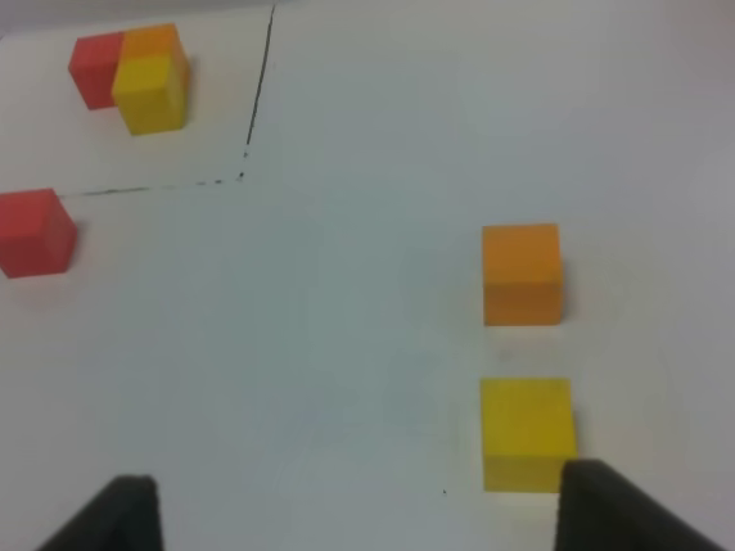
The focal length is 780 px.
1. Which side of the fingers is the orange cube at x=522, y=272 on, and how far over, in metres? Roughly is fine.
Best guess: 0.11 metres right.
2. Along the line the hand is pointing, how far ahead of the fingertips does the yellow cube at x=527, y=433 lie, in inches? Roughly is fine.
Roughly 8 inches.
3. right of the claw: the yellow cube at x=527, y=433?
Yes.
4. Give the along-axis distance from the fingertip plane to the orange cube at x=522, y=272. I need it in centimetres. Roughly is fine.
28 centimetres or so.
